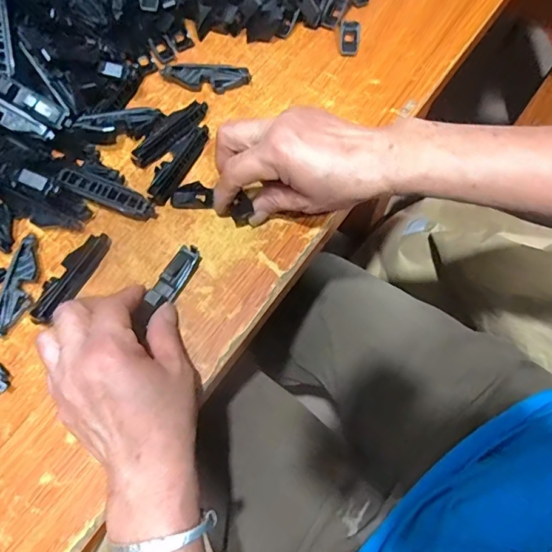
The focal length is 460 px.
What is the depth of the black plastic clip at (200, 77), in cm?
41.5
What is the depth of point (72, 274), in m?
0.344
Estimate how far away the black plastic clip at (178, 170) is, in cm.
38.4
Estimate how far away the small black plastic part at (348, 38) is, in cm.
42.8
